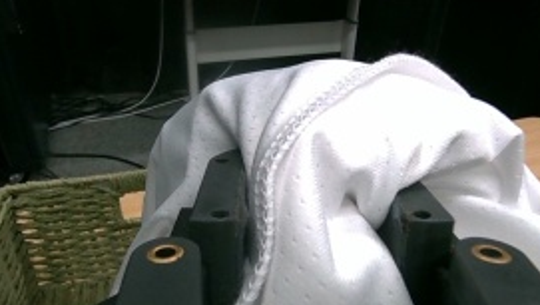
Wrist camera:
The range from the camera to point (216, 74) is 205 centimetres.
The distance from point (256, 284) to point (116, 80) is 207 centimetres.
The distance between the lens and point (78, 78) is 196 centimetres.
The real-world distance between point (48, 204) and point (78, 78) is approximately 181 centimetres.
